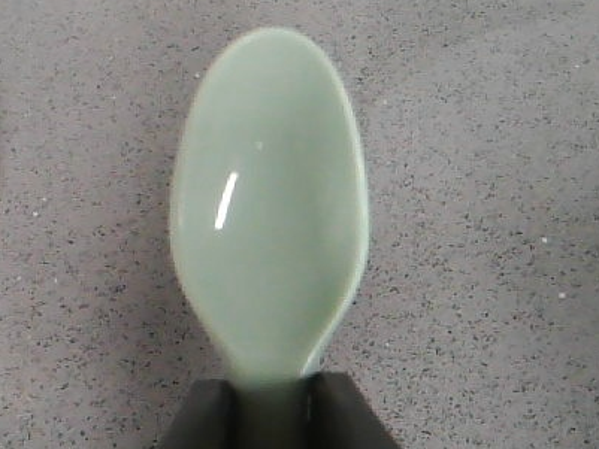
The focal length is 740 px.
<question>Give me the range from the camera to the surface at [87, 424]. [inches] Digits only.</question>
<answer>14.5</answer>
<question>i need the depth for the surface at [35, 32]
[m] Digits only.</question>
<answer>0.487</answer>
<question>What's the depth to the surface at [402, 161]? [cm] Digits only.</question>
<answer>44.3</answer>
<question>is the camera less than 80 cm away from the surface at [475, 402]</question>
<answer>yep</answer>
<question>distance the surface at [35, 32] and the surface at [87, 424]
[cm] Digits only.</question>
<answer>26.6</answer>
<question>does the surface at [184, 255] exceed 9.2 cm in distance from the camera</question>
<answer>yep</answer>
